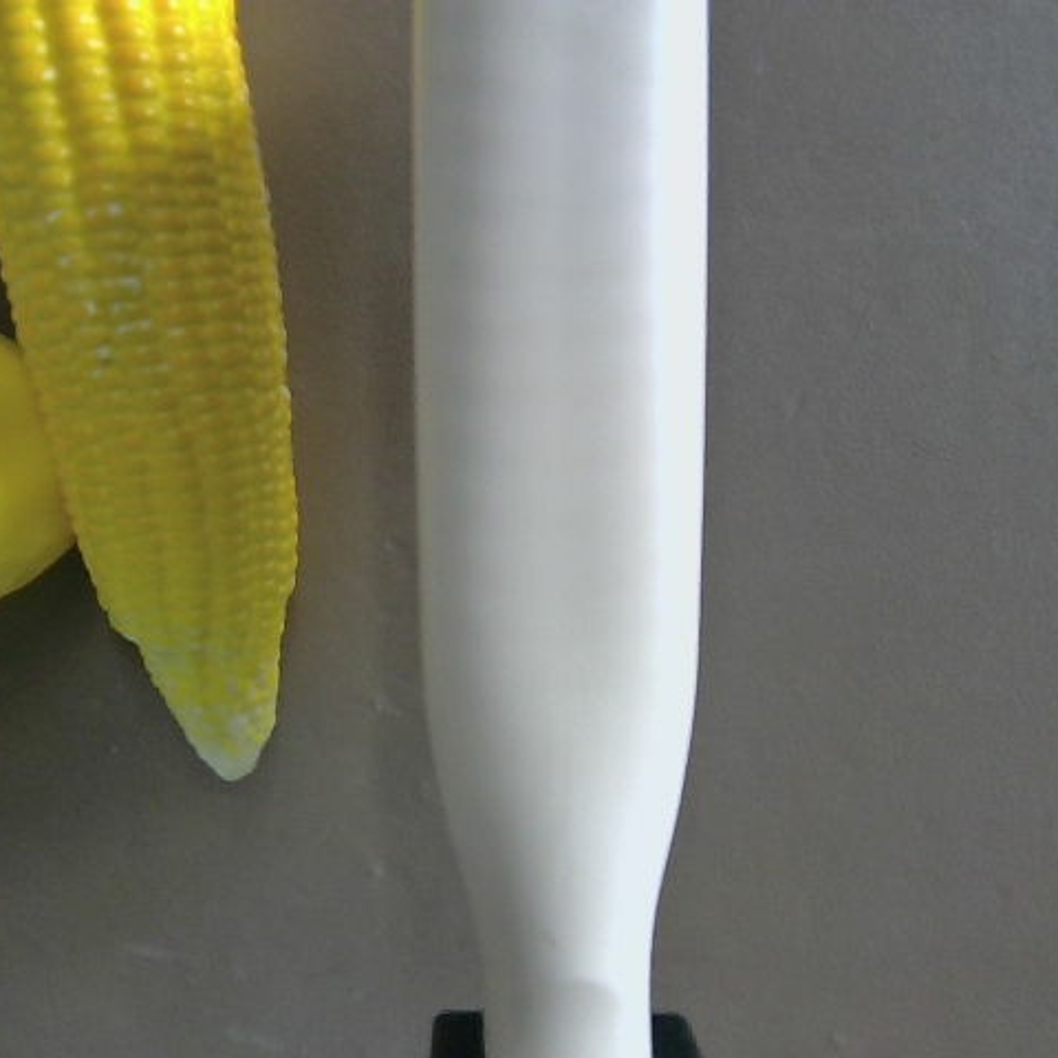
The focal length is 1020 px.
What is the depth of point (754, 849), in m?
0.231
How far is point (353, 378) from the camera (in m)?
0.221
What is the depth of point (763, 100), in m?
0.206
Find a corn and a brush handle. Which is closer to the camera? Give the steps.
Corn: pixel (106, 109), depth: about 16.5 cm
Brush handle: pixel (558, 109), depth: about 10.3 cm
Depths: 10.3 < 16.5
Closer to the camera: brush handle
